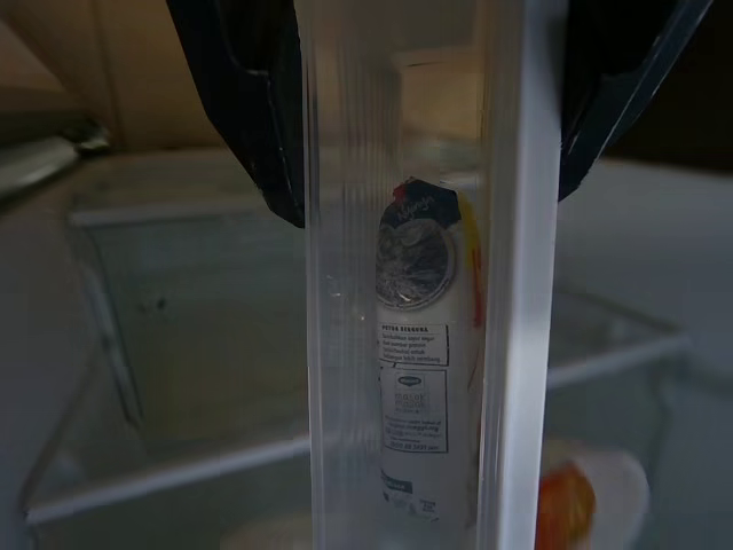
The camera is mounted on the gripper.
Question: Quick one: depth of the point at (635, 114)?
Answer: 7.2 cm, roughly.

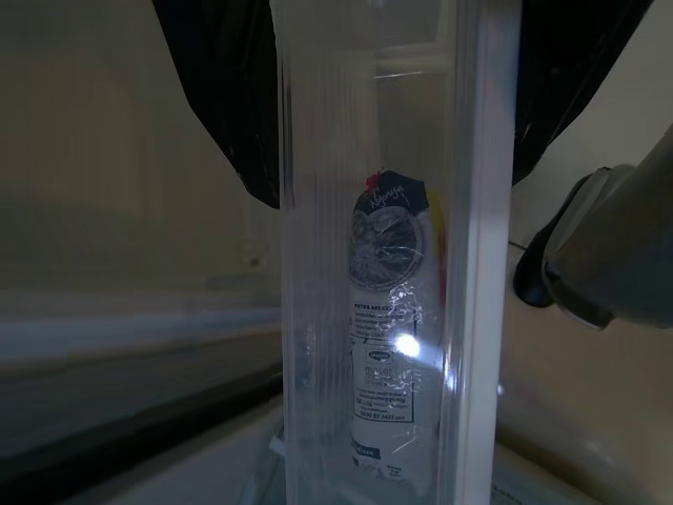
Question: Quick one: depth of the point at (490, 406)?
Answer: 8.8 cm, roughly.

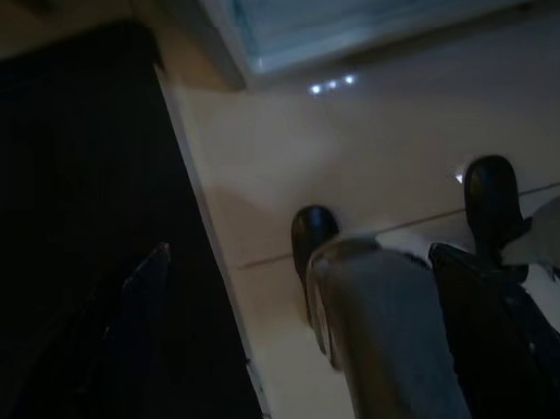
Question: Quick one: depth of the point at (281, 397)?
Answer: 66.2 cm, roughly.

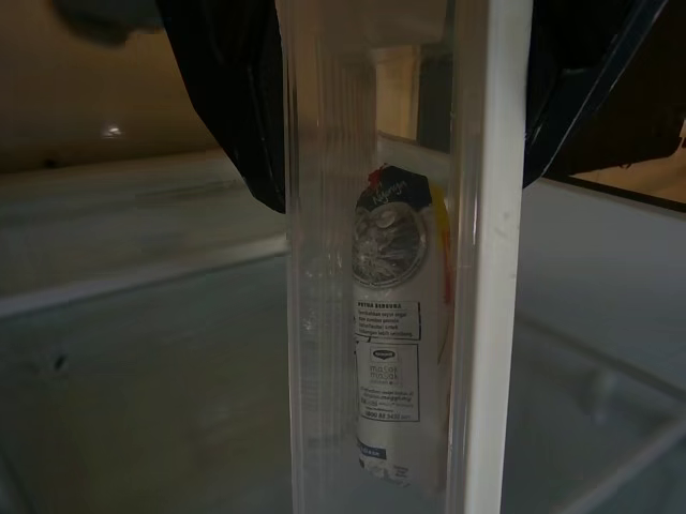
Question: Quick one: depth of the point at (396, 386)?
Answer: 11.4 cm, roughly.

